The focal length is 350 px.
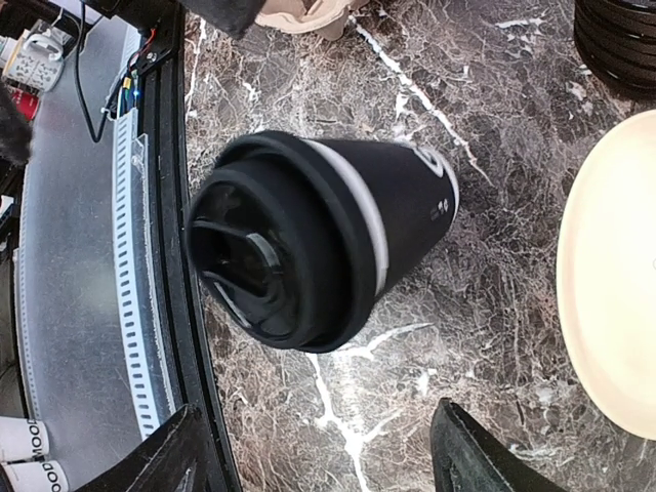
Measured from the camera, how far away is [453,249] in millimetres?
209

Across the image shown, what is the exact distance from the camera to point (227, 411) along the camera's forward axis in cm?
26.5

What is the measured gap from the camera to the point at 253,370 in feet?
0.849

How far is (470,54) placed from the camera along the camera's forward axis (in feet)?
0.705

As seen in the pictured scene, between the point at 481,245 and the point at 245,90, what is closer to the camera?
the point at 481,245

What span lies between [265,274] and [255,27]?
1.000ft

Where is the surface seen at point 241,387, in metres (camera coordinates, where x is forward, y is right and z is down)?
(0.262, -0.062, 0.113)

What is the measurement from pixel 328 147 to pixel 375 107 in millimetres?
149

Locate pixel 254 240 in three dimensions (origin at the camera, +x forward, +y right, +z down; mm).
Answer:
(112, -20, -2)

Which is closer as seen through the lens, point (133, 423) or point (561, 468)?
point (561, 468)

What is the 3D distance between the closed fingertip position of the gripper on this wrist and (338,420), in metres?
0.150

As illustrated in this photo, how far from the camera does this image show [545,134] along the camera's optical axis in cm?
18.9

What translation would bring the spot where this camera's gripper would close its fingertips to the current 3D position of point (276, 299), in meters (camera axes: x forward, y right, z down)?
(0.022, -0.014, -0.034)

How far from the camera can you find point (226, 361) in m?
0.271

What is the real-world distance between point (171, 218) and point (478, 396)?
0.296 meters

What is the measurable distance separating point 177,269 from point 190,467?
24.5cm

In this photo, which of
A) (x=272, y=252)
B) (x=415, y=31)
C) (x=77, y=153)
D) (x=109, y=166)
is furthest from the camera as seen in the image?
(x=77, y=153)

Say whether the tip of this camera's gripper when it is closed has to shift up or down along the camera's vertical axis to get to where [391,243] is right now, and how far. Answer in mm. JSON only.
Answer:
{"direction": "up", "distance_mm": 53}

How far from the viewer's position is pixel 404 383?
211 millimetres

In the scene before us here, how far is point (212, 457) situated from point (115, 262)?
0.756 ft

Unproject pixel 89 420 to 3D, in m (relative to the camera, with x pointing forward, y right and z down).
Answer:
(0.352, -0.298, 0.226)

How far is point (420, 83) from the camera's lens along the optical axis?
0.752 feet

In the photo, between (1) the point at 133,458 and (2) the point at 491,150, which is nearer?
(1) the point at 133,458

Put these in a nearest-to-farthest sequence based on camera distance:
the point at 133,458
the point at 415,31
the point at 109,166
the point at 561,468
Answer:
the point at 133,458 < the point at 561,468 < the point at 415,31 < the point at 109,166

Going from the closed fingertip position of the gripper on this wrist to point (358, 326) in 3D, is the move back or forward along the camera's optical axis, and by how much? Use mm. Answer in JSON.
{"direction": "forward", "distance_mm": 23}

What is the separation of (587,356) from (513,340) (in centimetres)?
4.9

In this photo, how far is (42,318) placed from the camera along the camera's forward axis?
43.1cm
